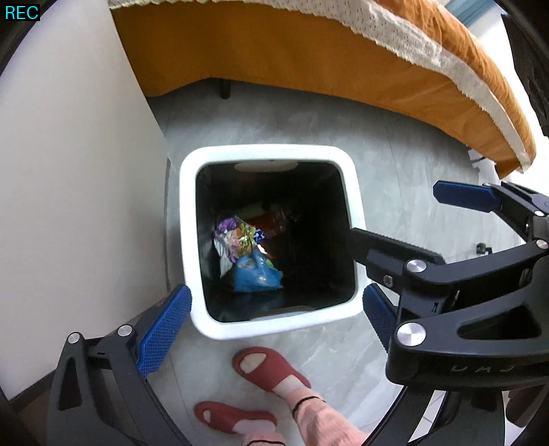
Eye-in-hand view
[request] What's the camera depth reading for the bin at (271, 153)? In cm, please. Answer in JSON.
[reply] {"result_cm": 22.9}
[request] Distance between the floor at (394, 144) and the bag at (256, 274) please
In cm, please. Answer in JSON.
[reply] {"result_cm": 68.0}
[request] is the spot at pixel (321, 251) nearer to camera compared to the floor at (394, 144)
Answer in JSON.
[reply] {"result": true}
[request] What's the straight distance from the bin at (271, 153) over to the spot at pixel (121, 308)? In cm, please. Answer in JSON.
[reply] {"result_cm": 26.1}
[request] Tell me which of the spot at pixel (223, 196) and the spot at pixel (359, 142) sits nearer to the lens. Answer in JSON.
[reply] {"result": "spot at pixel (223, 196)"}
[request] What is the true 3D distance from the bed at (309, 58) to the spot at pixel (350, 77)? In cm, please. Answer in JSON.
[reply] {"result_cm": 12.3}
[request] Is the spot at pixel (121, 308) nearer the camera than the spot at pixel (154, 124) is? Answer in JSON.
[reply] {"result": true}
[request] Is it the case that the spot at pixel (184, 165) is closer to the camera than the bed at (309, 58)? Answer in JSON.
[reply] {"result": true}
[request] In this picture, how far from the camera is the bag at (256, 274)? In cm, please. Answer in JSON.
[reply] {"result_cm": 37.3}
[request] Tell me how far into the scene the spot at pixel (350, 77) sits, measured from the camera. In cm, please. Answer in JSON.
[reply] {"result_cm": 38.9}
